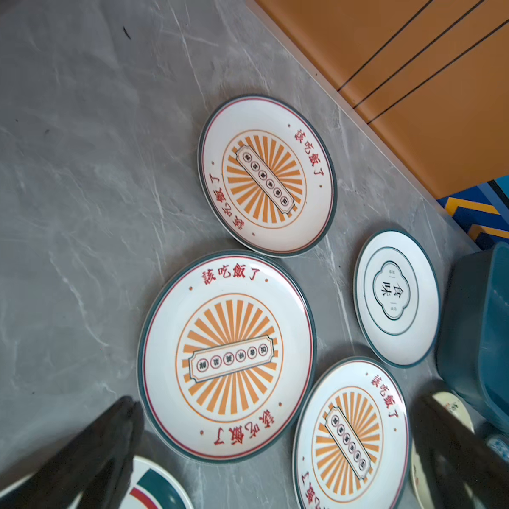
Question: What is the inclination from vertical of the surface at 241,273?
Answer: 69°.

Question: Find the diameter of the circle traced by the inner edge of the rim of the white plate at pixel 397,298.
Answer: 15.8 cm.

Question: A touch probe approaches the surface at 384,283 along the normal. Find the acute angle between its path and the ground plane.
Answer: 89°.

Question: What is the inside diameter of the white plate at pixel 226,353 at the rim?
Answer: 16.5 cm.

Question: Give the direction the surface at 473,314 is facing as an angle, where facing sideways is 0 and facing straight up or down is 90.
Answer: 13°.

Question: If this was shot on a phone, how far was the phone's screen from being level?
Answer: 27°.

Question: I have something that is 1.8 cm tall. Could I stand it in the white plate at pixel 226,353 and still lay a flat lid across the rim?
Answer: No.

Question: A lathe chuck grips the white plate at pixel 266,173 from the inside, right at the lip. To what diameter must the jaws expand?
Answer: 16.2 cm.

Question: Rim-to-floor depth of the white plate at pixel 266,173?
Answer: 1.1 cm.

